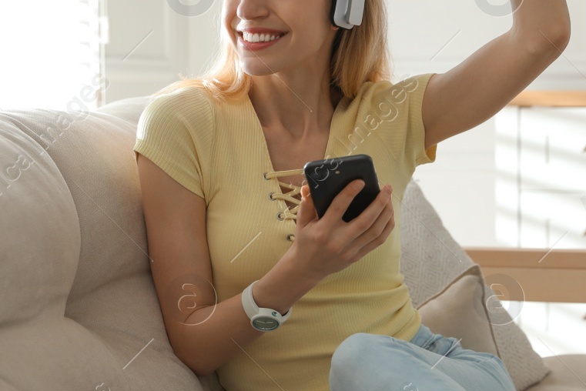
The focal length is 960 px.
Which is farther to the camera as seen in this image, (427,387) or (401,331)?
(401,331)

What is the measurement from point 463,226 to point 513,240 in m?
0.63

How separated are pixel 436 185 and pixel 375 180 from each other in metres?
2.26

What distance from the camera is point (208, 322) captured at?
111 cm

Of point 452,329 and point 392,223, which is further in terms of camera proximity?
point 452,329

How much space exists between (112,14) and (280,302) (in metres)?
1.75

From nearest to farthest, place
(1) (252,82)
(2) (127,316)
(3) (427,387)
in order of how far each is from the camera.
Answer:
(3) (427,387) < (2) (127,316) < (1) (252,82)

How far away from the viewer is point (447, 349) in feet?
4.01

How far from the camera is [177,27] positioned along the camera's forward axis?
3.10 metres

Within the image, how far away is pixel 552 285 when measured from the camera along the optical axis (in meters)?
1.74

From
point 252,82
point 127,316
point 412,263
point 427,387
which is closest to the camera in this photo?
point 427,387

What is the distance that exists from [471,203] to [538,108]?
28.0 inches

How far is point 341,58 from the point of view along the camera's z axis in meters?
1.38

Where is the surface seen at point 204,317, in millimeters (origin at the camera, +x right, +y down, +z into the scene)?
(-102, 141, 1128)

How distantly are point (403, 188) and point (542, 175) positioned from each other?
1375 mm

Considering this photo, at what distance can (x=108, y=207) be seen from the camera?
1120mm

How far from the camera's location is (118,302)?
1.12 meters

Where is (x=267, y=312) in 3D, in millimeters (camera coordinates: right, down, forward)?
(-28, 129, 1081)

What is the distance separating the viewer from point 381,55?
4.69ft

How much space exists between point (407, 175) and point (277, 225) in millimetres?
267

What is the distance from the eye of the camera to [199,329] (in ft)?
3.66

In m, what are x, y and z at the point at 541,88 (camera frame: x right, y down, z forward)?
(0.83, -0.36, 3.15)

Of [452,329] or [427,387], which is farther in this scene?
[452,329]
